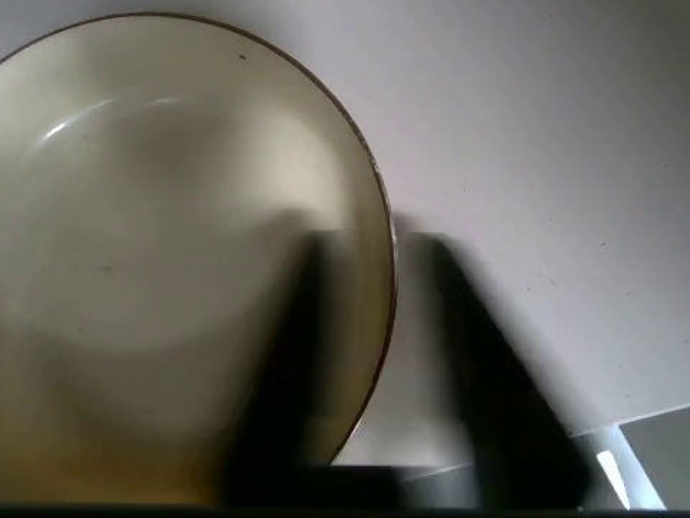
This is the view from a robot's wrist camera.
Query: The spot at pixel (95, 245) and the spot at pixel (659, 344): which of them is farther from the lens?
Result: It's the spot at pixel (95, 245).
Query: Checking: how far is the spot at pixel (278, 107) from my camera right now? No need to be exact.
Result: 0.14 meters or so.
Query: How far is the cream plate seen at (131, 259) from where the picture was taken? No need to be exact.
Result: Estimated at 0.15 meters.
